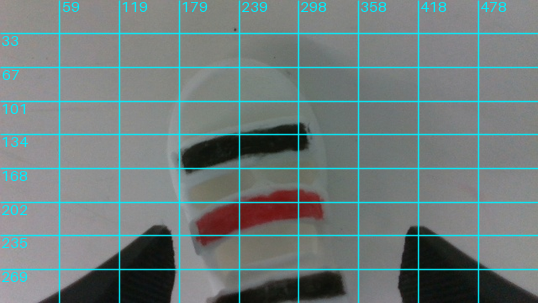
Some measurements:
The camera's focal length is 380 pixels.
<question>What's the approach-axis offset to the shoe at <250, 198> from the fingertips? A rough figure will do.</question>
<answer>1 cm.</answer>
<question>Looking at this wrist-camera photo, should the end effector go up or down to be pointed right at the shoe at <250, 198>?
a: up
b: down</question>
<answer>a: up</answer>
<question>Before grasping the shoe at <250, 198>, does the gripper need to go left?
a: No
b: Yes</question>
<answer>b: Yes</answer>
